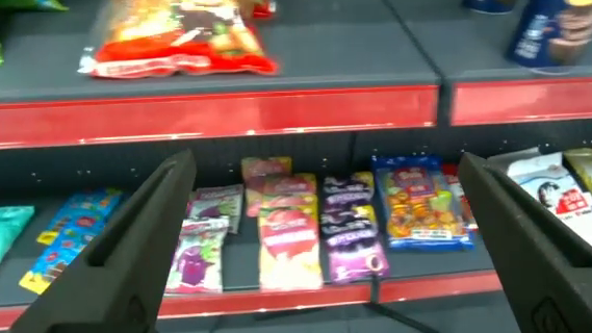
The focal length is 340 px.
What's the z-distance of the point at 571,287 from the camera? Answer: 0.071m.
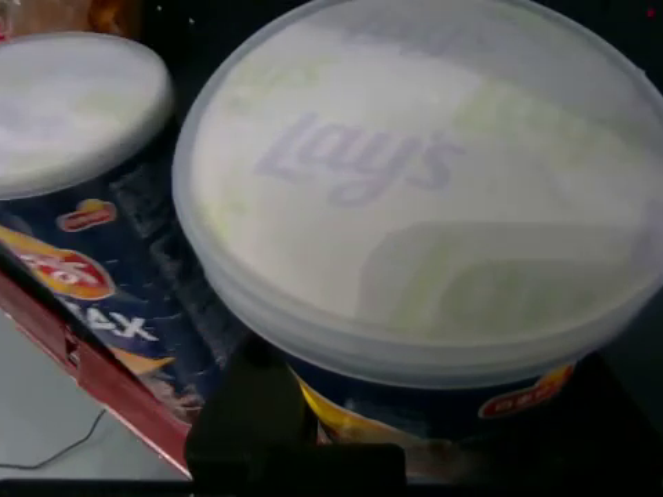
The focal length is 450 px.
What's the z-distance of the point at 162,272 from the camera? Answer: 0.142m.
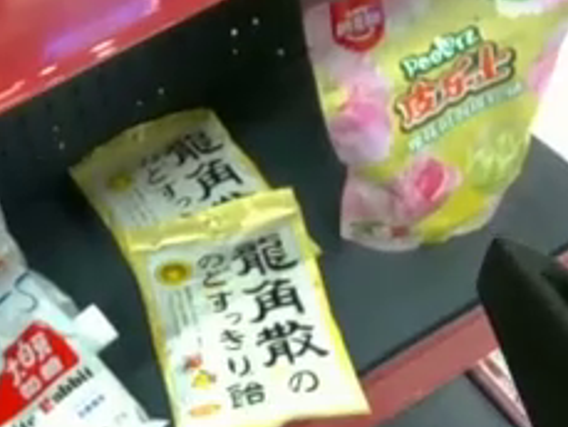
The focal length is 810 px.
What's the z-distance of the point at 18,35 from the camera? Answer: 0.209m.
